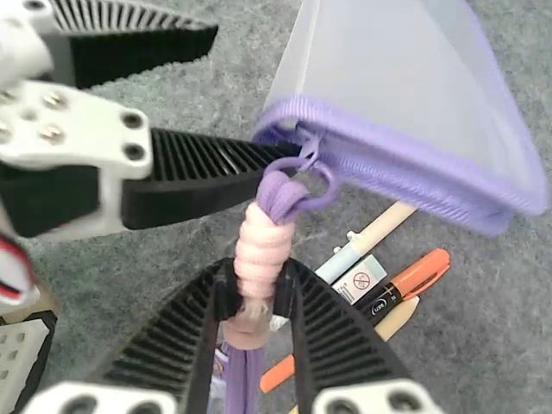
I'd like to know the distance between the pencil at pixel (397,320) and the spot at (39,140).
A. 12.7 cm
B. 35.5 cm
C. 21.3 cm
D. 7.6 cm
C
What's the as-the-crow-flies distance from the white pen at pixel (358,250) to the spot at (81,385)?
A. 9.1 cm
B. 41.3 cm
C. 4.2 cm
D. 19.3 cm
D
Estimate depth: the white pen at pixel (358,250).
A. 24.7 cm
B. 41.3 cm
A
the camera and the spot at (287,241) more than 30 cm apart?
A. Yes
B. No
B
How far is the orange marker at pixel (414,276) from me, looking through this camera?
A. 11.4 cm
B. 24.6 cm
B
